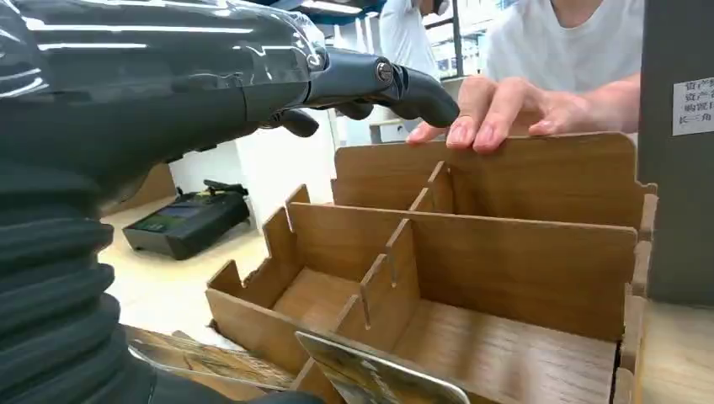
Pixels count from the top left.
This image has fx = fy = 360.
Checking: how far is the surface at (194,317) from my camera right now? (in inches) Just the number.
12.6
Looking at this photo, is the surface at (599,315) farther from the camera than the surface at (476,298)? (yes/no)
No.
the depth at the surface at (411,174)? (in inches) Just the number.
8.8
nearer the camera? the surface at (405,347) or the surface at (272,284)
surface at (405,347)
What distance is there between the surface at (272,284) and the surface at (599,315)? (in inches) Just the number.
7.1
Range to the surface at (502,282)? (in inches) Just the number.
6.6
